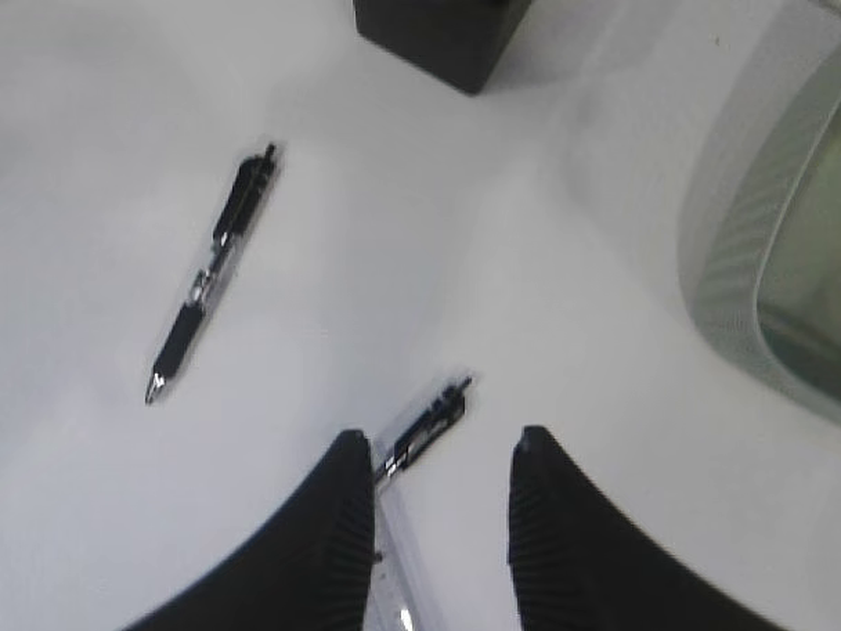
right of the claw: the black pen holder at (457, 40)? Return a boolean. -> true
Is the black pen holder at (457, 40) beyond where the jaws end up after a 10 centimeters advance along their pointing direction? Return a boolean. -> true
